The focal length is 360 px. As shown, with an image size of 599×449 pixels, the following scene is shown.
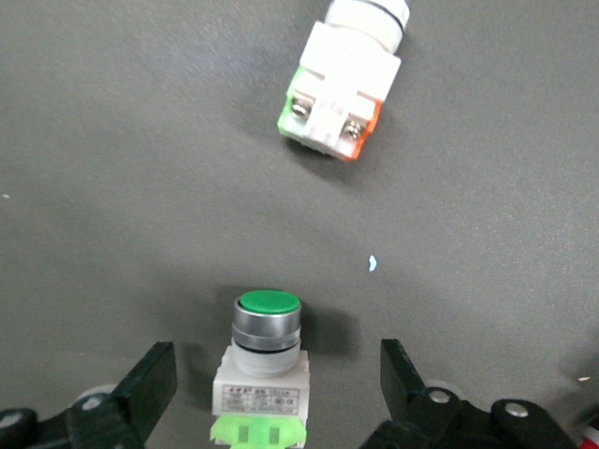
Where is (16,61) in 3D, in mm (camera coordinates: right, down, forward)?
(-115, -67, 145)

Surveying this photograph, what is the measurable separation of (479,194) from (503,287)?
45 millimetres

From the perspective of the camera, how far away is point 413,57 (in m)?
0.149

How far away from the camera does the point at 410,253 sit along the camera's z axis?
160mm

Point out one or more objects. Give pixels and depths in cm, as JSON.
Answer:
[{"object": "green-topped white button", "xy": [267, 363], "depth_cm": 13.7}]

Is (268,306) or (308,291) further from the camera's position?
(308,291)

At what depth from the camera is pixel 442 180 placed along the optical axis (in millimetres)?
156

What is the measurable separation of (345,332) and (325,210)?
2.24 inches

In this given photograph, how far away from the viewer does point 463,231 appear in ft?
0.524

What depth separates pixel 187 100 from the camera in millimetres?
149

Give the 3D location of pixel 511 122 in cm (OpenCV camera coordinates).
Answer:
(8.9, -4.5, 15.4)

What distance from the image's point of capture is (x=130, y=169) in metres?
0.152

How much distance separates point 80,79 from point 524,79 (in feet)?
0.604

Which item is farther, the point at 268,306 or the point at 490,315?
the point at 490,315

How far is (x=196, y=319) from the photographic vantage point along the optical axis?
0.533 ft

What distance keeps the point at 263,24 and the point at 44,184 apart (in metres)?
0.114

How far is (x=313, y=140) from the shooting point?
12.5cm
